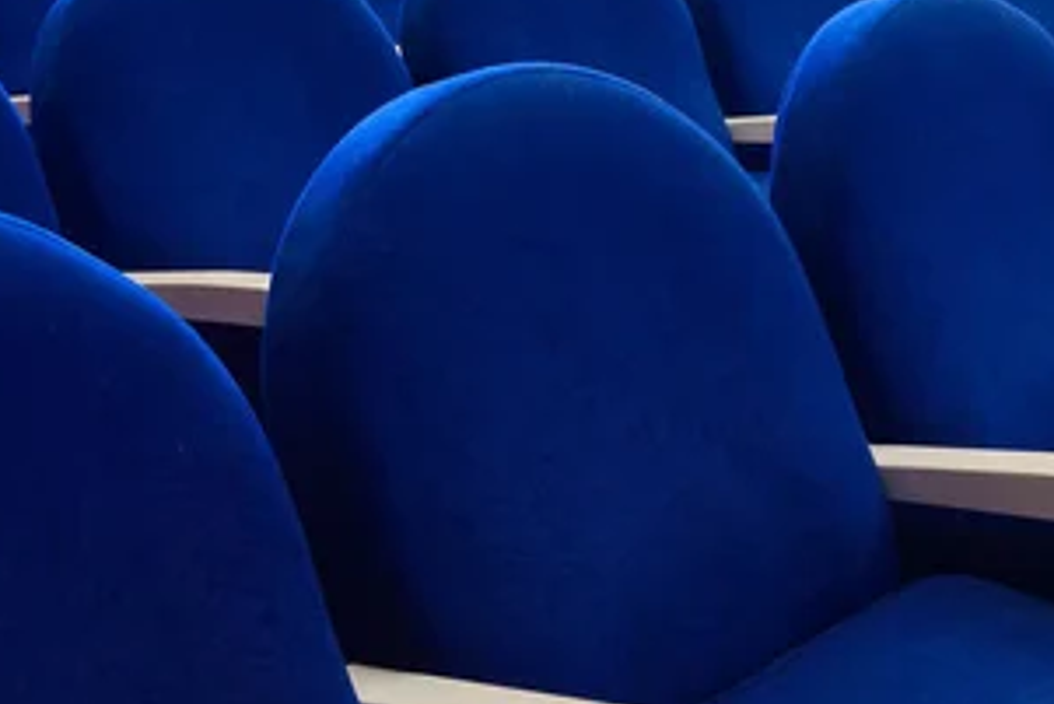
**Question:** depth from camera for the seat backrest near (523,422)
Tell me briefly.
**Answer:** I'd say 9.1 feet.

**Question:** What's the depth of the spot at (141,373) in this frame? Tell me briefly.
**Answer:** Roughly 8.2 feet.

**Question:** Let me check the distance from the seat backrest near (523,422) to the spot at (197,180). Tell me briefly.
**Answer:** About 3.4 feet, straight-line.

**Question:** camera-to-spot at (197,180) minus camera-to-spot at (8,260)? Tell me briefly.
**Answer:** The spot at (197,180) is 4.0 feet farther back.

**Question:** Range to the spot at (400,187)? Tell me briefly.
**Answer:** I'd say 9.0 feet.

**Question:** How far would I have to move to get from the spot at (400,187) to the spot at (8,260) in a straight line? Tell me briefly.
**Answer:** Straight line: 1.3 feet.

